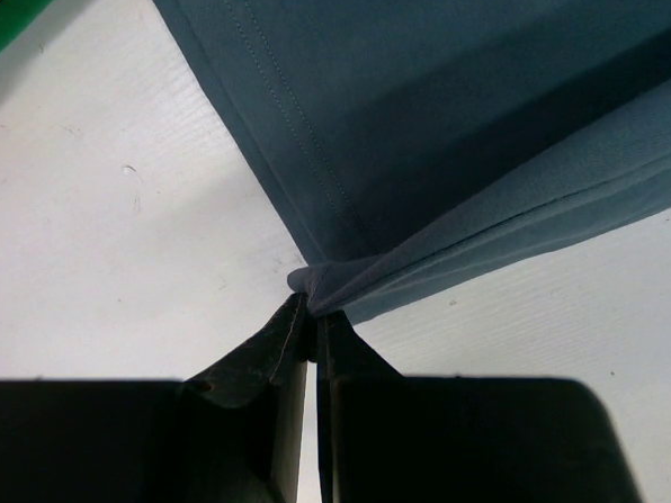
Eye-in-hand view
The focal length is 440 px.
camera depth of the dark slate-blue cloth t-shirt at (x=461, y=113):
16.9 cm
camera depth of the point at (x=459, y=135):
17.3 cm
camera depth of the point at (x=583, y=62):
15.7 cm
